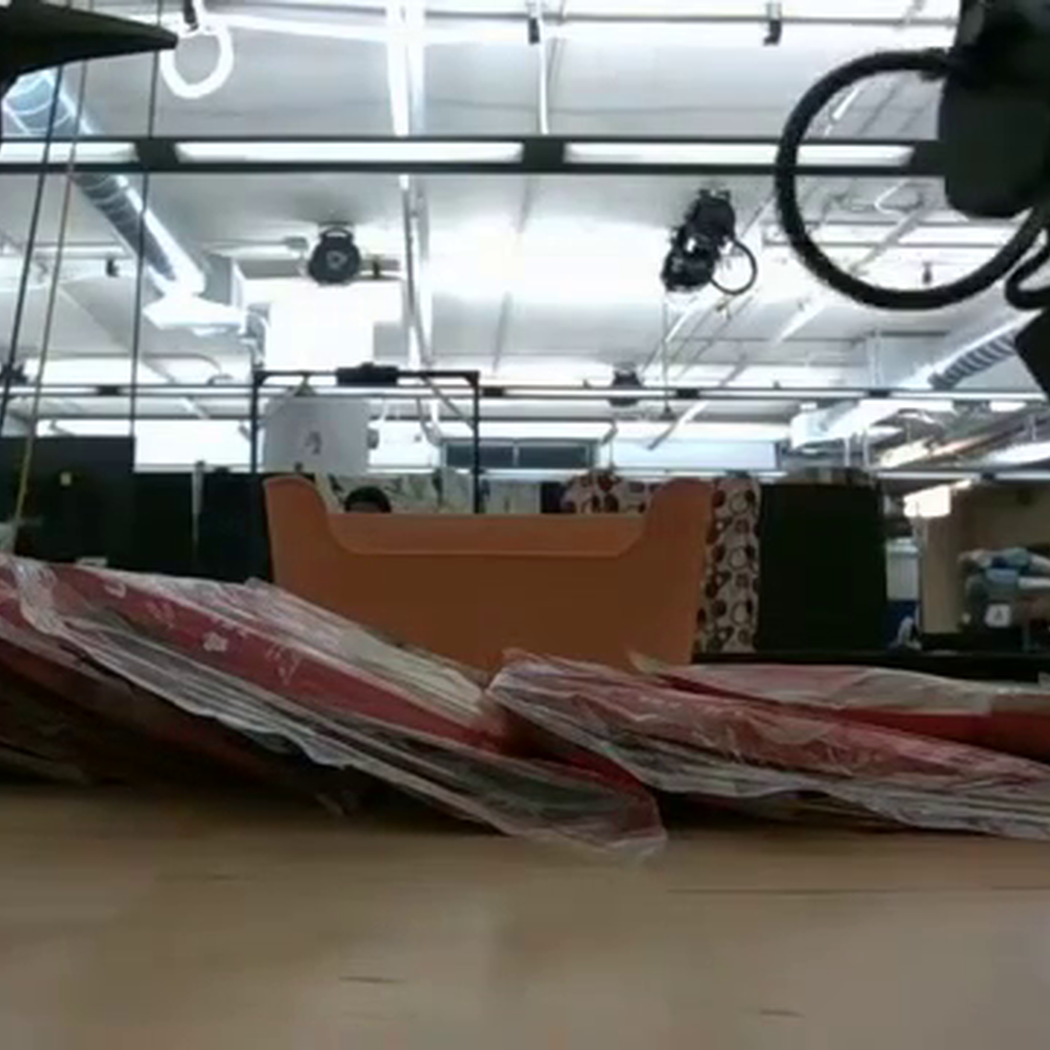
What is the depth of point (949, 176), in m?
0.36
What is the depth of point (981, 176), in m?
0.34
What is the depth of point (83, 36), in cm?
38.6
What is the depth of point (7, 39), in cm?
37.5
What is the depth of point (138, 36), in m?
0.40
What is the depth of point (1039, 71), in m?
0.32
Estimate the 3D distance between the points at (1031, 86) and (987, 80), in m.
0.03
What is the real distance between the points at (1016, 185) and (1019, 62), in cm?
4.1
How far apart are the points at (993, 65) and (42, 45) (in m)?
0.36
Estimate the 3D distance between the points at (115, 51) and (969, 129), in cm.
33.6
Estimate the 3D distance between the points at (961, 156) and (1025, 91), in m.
0.03
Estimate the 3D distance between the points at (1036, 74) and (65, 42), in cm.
35.9
